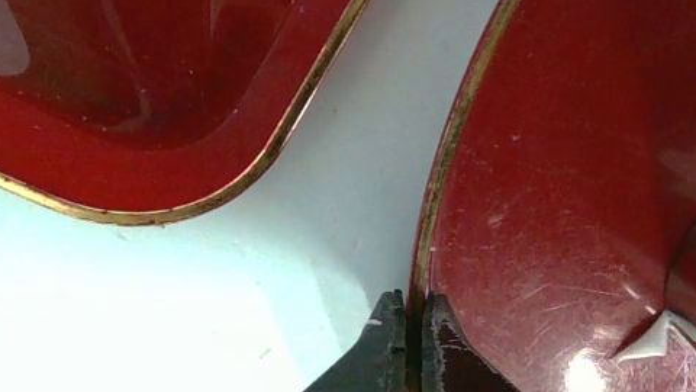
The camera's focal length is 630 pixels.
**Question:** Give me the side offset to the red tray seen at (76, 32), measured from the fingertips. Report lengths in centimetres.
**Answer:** Left: 6 centimetres.

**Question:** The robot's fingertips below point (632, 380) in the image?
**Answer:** No.

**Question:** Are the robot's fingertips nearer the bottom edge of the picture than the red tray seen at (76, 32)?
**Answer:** Yes.

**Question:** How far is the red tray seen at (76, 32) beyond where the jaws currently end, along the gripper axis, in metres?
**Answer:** Around 0.02 metres.

